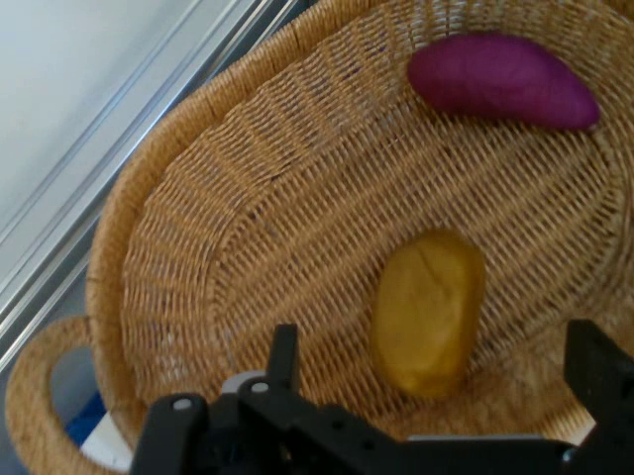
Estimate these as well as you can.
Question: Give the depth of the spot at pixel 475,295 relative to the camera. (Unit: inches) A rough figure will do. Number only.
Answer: 12

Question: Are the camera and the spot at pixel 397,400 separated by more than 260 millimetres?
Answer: Yes

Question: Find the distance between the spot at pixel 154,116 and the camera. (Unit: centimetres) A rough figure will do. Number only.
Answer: 45

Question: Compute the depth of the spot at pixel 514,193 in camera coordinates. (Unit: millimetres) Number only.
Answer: 366

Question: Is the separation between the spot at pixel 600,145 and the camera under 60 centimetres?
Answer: Yes

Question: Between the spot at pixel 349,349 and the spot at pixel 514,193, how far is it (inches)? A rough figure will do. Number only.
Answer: 5

